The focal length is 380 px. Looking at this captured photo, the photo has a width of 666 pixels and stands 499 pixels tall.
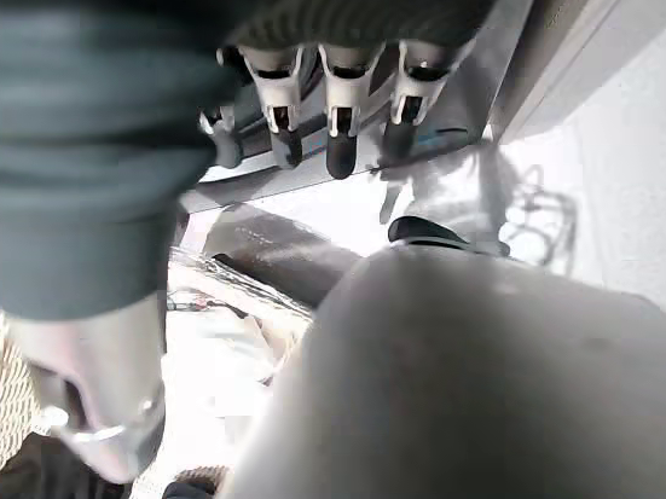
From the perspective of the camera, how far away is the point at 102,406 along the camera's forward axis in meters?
0.064

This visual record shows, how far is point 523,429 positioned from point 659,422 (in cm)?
4.2

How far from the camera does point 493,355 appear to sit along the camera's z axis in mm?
153

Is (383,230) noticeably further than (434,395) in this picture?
Yes

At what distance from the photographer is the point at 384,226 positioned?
2.107 feet

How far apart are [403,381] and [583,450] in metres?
0.054

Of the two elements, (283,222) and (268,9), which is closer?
(268,9)

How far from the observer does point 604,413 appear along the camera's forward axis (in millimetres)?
123

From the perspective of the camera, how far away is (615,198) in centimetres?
60.1

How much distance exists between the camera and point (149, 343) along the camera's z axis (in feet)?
0.214

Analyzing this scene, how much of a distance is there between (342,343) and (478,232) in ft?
1.618

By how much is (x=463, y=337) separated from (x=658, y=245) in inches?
23.35

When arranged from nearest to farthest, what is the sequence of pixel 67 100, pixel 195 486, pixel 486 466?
pixel 67 100 < pixel 486 466 < pixel 195 486

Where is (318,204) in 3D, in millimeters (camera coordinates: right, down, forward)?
(-26, -77, 664)

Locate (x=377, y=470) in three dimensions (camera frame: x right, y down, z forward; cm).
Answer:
(1.2, 6.0, 10.4)

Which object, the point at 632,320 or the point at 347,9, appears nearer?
the point at 347,9

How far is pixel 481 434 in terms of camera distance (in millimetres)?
114

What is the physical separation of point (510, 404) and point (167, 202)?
0.121 metres

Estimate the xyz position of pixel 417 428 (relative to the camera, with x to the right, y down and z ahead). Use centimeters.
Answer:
(2.5, 5.4, 11.8)

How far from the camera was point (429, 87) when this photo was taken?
0.131 metres

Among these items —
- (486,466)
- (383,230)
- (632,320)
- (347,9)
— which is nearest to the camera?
(347,9)

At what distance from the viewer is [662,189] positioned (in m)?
0.587
